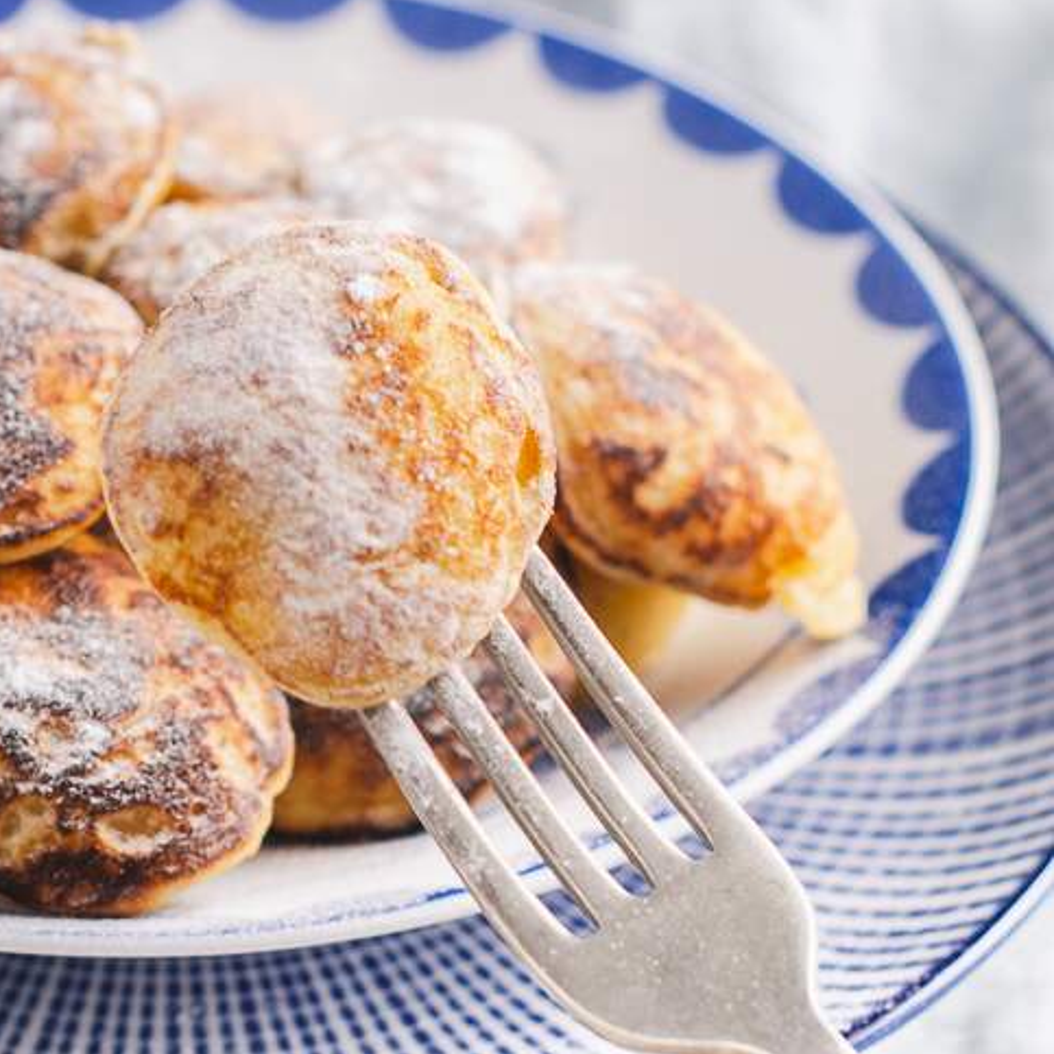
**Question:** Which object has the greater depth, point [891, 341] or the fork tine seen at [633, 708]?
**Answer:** point [891, 341]

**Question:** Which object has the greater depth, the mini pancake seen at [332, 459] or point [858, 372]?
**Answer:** point [858, 372]

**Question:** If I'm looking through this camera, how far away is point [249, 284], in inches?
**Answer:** around 13.0 inches

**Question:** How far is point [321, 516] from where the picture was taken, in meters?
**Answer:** around 0.321 meters

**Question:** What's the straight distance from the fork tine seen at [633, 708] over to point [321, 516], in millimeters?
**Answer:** around 38 millimeters

